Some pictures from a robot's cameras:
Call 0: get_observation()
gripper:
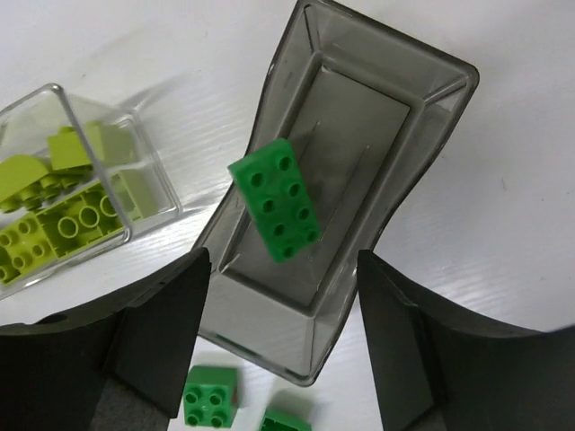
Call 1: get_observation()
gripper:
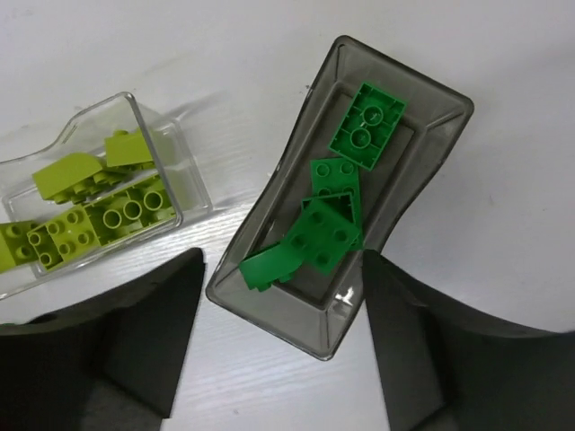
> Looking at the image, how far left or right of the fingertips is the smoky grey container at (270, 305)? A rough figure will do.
Roughly 1 centimeter left for the smoky grey container at (270, 305).
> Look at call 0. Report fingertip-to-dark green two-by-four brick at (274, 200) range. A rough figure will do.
My estimate: 3 centimeters.
